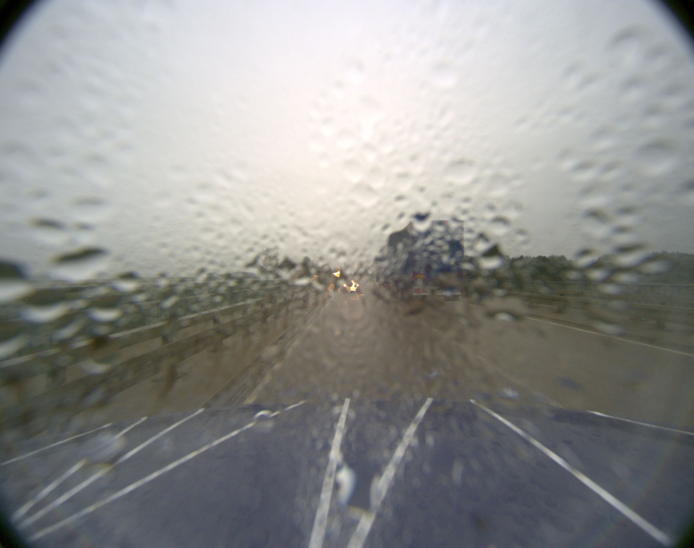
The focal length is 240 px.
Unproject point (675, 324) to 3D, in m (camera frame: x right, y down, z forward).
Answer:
(6.93, 1.02, 5.17)

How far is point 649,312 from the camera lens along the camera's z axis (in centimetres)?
560

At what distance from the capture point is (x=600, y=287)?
25.8 ft

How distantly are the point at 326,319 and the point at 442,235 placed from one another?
19.4 ft

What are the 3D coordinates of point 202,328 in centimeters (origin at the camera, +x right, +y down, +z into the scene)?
(-259, 92, 433)

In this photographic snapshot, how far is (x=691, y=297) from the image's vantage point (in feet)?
18.9

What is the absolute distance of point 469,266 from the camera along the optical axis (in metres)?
10.1

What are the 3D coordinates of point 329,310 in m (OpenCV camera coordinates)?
(-0.93, 1.64, 11.96)

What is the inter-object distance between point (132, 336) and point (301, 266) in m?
48.8

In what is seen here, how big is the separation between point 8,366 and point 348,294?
1907 cm

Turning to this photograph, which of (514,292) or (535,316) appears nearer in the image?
(535,316)

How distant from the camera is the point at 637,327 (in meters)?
6.57

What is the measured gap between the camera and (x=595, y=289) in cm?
800

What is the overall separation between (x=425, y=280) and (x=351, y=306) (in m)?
4.67

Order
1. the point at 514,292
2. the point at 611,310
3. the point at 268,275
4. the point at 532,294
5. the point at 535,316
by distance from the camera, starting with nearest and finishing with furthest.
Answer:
1. the point at 611,310
2. the point at 535,316
3. the point at 532,294
4. the point at 514,292
5. the point at 268,275

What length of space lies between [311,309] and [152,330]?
251 inches

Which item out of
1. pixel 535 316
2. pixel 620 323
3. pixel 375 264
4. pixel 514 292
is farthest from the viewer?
pixel 375 264

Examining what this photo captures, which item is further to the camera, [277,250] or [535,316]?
[277,250]

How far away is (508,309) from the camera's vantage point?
1017 centimetres

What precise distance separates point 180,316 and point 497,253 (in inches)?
457

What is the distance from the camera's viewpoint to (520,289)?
11.5 m

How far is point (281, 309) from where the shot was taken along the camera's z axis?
28.6 ft
